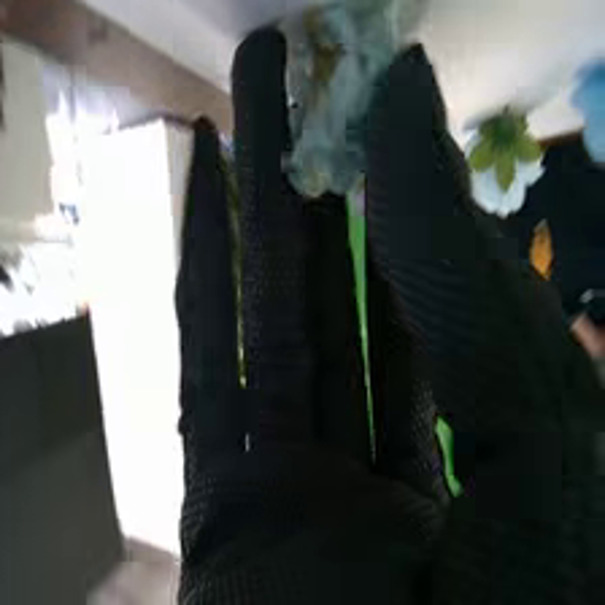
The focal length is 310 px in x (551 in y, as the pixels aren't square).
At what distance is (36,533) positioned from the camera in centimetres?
58.2

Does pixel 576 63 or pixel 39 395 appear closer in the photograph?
pixel 576 63

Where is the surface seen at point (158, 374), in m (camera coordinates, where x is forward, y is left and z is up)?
(2.244, 1.089, -0.306)

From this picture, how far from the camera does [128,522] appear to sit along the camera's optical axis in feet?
7.873

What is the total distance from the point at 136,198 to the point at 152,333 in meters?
0.567

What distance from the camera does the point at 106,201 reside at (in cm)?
225.0

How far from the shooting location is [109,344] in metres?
2.338

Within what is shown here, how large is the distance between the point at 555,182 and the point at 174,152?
223.2 cm

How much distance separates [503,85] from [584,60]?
0.102 ft

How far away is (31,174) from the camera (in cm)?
145.8

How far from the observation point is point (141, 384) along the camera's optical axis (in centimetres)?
228.3

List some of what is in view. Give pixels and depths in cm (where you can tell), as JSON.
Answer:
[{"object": "white flower", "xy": [503, 187], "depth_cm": 19.8}, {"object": "pale blue-grey flower", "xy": [338, 101]}, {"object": "green stem", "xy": [357, 276]}]

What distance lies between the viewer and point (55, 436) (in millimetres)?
609

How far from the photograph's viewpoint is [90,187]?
2.252 meters

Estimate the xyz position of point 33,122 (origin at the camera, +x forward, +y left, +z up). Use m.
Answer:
(1.477, 1.326, 0.488)

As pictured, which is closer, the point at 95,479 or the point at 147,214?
the point at 95,479

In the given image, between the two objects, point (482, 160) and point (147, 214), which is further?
point (147, 214)

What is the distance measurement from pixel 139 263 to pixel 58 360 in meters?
1.800
